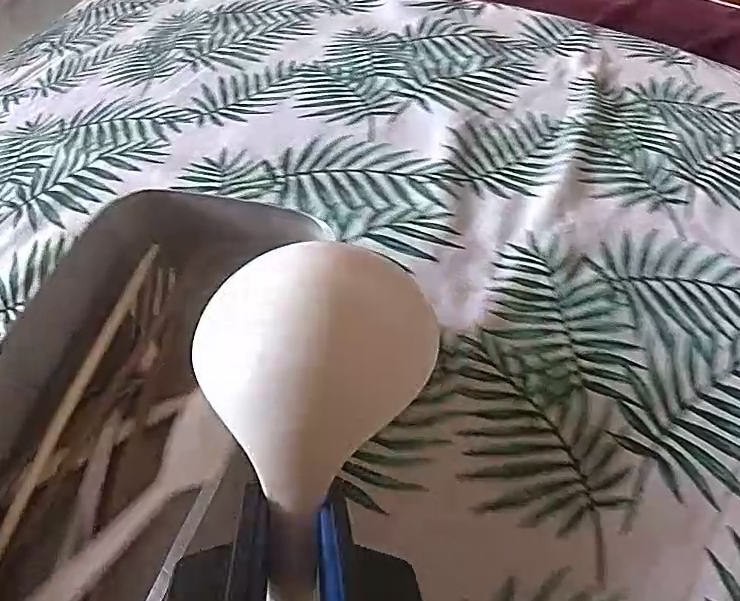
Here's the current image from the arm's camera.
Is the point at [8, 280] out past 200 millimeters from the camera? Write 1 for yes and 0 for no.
1

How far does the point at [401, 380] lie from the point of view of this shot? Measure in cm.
12.2

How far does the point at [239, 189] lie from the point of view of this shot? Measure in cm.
36.0

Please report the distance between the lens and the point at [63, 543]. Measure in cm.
21.6

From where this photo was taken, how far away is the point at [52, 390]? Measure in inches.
9.9

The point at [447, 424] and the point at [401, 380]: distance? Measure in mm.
140

